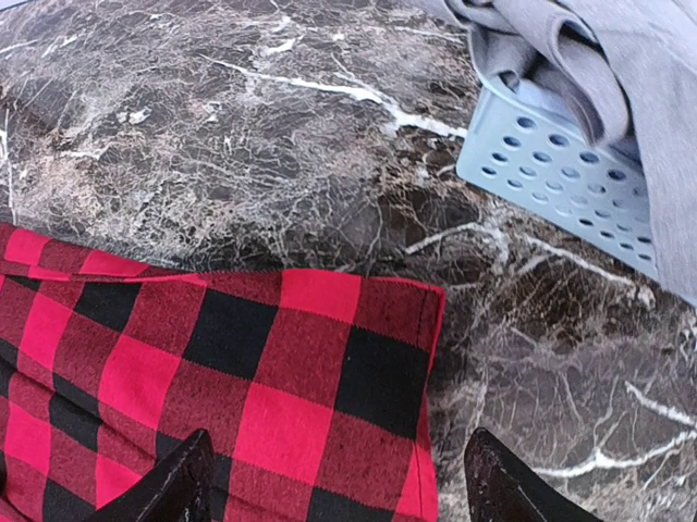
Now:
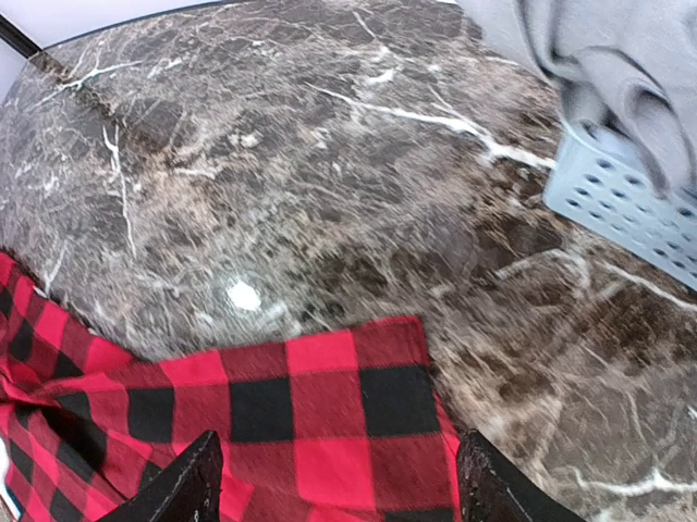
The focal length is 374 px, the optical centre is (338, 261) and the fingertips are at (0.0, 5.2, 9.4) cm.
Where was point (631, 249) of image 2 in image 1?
[553, 220]
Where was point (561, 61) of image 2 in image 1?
[477, 7]
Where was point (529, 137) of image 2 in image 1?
[440, 107]
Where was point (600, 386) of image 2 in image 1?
[529, 367]
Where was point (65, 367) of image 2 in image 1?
out of view
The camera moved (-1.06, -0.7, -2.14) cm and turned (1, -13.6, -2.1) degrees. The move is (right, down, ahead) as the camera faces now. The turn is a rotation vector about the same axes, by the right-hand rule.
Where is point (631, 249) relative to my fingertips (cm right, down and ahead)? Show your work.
Match in image 1: (553, 220)
Lens distortion: too large to triangulate
Depth by eye ~ 16.9 cm
Right of the camera ~ 16.8 cm
Down from the camera ~ -0.7 cm
Offset = (right, down, depth) - fingertips = (16.8, -0.7, 16.9) - (0.0, 5.2, 9.4) = (16.8, -5.9, 7.5) cm
If I closed now, would that point be between the fingertips? no
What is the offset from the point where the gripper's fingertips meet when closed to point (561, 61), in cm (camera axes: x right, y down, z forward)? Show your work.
Match in image 1: (477, 7)
Lens distortion: too large to triangulate
Depth by eye ~ 10.2 cm
Right of the camera ~ 7.8 cm
Down from the camera ~ -7.1 cm
Offset = (right, down, depth) - fingertips = (7.8, -7.1, 10.2) - (0.0, 5.2, 9.4) = (7.8, -12.3, 0.8) cm
If I closed now, would that point be between the fingertips? no
